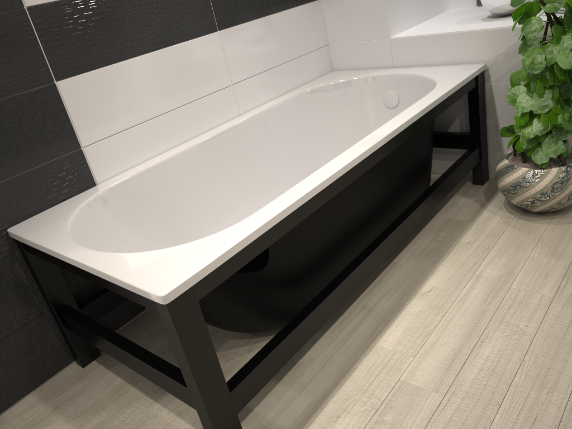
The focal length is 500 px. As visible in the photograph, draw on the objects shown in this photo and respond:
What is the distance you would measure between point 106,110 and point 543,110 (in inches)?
75.1

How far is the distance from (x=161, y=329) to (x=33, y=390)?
0.55m

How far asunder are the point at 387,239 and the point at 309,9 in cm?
166

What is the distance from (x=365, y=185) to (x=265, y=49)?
116 centimetres

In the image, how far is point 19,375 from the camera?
1.98 meters

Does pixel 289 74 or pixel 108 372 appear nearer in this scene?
pixel 108 372

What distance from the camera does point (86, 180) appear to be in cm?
209

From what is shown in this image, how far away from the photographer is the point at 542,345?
5.58ft

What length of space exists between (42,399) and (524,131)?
236 centimetres

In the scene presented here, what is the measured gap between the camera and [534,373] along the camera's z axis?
160cm

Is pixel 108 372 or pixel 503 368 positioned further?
pixel 108 372

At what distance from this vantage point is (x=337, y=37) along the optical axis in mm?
3142

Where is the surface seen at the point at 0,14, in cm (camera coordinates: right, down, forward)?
(-102, -66, 177)

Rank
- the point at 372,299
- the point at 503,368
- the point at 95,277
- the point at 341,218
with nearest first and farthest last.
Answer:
the point at 95,277 < the point at 503,368 < the point at 341,218 < the point at 372,299

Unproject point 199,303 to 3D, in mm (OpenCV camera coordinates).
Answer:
(-300, 364, 1719)

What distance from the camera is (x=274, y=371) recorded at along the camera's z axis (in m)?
1.62

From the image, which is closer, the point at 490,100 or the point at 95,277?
the point at 95,277

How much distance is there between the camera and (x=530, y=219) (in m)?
2.42

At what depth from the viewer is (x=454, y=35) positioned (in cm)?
267

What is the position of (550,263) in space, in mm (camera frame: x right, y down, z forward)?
(1115, 275, 2088)

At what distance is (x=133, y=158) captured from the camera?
2248 mm

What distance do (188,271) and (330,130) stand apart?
192cm

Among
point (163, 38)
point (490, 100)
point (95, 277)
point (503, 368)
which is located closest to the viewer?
point (95, 277)
